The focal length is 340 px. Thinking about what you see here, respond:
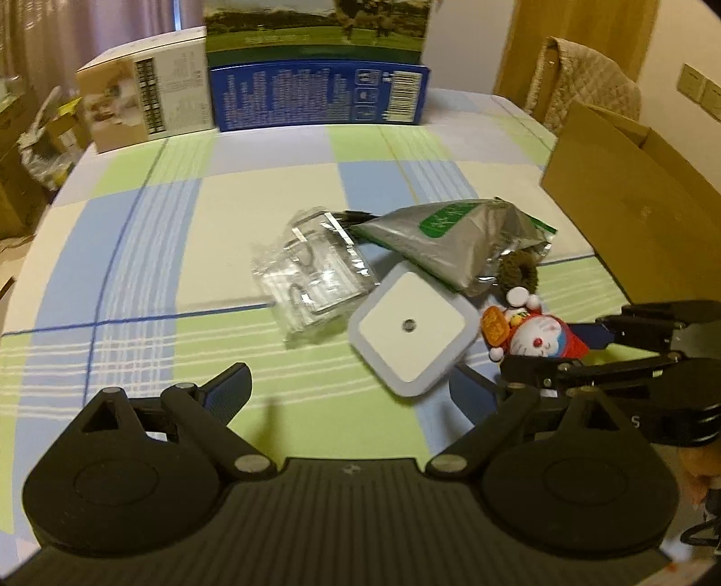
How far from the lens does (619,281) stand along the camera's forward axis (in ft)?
0.900

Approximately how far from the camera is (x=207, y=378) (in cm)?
19.2

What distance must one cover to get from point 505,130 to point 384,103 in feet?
0.751

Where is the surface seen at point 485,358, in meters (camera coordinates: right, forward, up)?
(0.093, 0.219, -0.051)

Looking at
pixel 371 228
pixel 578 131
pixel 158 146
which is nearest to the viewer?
pixel 371 228

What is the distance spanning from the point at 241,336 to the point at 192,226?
12.7cm

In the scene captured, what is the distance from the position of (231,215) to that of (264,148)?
124 mm

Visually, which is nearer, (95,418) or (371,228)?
(95,418)

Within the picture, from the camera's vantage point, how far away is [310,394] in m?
0.195

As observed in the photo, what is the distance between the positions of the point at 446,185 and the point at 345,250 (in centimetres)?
18.0

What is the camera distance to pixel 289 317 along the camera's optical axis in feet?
0.702

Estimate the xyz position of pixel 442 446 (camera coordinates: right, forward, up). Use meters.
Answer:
(0.054, 0.178, -0.095)

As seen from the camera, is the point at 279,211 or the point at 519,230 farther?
the point at 279,211

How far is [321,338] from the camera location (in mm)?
221

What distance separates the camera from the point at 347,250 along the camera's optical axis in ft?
0.750

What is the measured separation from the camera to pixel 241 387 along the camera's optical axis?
12.9 cm

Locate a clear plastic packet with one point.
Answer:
(313,273)

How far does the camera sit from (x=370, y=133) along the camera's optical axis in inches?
15.89
